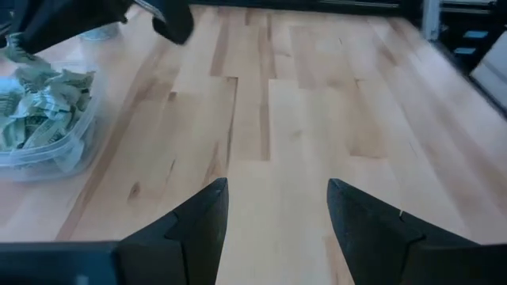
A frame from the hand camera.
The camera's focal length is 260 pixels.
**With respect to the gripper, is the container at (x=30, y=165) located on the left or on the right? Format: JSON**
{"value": "left"}

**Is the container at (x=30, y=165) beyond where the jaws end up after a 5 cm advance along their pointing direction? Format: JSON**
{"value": true}

